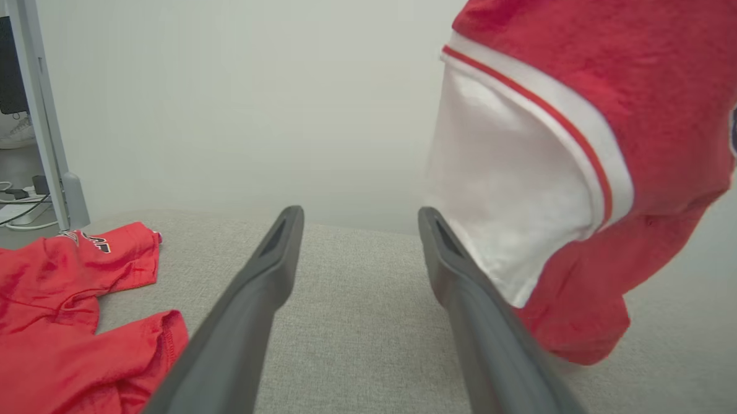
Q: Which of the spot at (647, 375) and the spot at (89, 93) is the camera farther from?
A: The spot at (89, 93).
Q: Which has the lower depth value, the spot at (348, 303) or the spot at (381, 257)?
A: The spot at (348, 303).
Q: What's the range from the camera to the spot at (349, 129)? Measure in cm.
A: About 66.5 centimeters.
